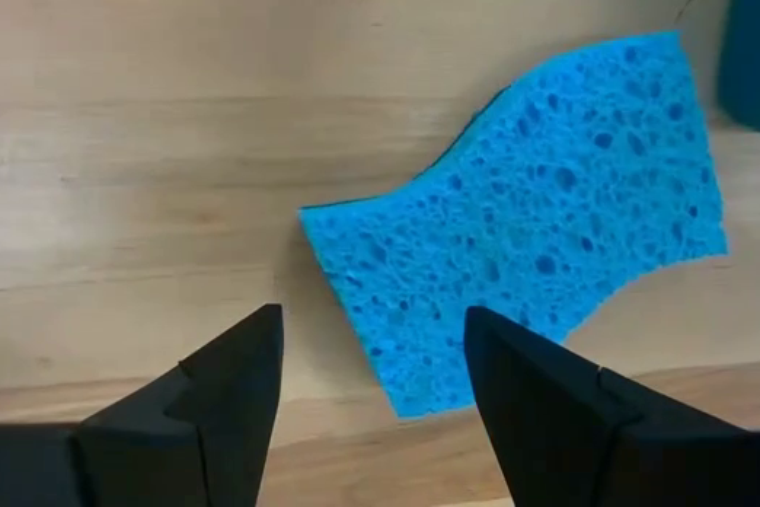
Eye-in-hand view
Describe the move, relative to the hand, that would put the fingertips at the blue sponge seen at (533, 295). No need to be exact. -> Right: 4 centimeters, up: 0 centimeters, forward: 2 centimeters
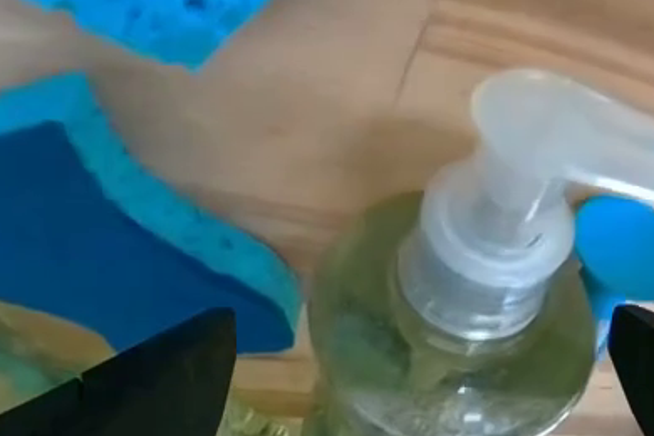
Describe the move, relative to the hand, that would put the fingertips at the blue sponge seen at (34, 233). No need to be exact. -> Left: 9 centimeters, up: 1 centimeter, forward: 2 centimeters
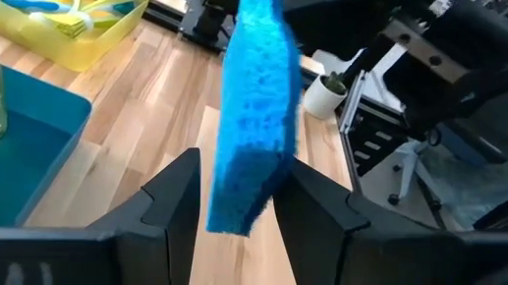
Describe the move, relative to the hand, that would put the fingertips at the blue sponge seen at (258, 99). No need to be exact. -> Right: 0 centimeters, up: 3 centimeters, back: 2 centimeters
